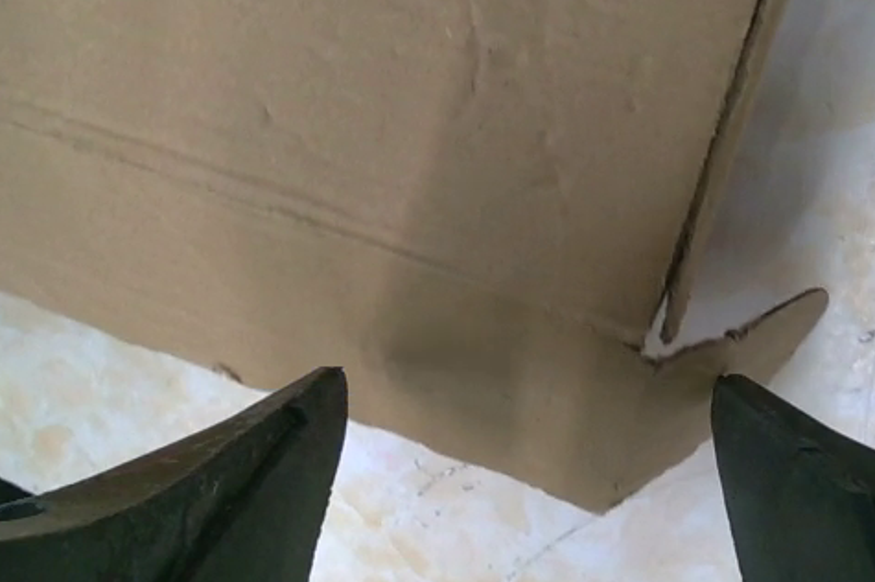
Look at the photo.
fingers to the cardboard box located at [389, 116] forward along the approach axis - 3 cm
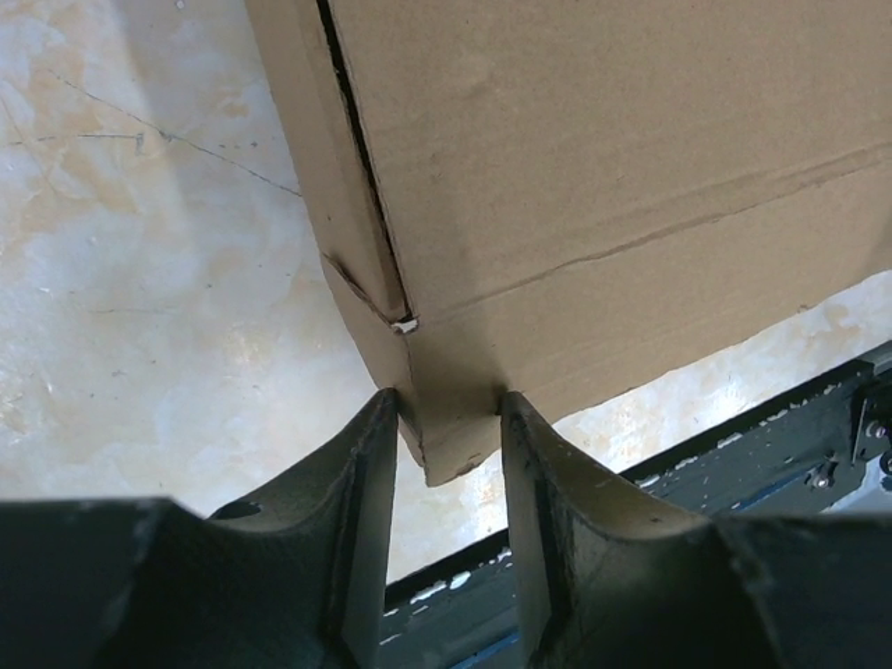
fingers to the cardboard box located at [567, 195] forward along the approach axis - 3 cm
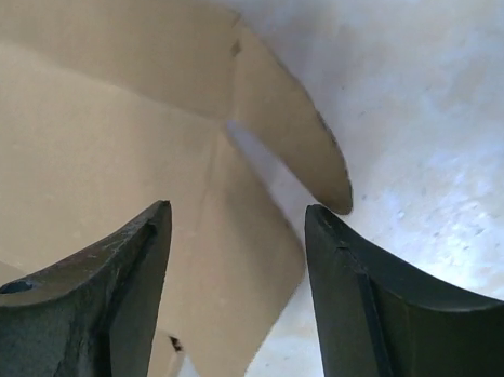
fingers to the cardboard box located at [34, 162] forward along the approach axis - 11 cm
